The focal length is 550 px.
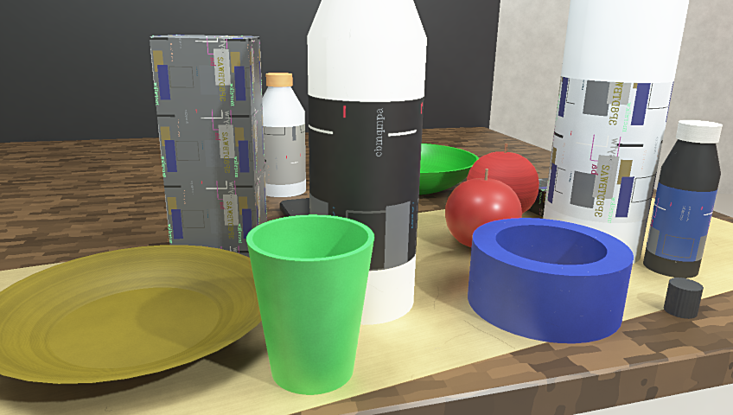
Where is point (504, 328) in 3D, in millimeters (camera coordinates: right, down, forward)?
(93, 82, 370)

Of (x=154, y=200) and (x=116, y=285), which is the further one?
(x=154, y=200)

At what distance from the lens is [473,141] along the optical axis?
99.4cm

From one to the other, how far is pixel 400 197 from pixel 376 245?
35 mm

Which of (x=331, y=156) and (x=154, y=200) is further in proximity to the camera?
(x=154, y=200)

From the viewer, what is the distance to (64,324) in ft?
1.180

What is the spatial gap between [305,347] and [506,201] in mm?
254

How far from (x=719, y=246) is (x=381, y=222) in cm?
36.9

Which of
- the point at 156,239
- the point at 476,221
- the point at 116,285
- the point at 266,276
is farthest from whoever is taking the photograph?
the point at 156,239

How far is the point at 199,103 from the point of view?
1.359 ft

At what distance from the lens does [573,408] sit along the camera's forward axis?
0.332 metres

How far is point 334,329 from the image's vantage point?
288mm

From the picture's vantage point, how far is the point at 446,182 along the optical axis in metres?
0.635

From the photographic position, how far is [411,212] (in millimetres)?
366

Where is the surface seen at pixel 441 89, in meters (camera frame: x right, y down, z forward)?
(0.148, -0.233, 1.091)

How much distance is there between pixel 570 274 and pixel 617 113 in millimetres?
164

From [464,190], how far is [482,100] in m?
0.684

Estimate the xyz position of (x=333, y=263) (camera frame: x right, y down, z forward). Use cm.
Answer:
(-1.6, 2.7, 27.0)

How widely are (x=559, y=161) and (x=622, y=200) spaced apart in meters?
0.060

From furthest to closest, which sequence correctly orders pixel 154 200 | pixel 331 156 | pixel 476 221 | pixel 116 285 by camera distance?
1. pixel 154 200
2. pixel 476 221
3. pixel 116 285
4. pixel 331 156

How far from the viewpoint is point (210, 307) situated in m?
0.385

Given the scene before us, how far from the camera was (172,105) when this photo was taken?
0.414 meters
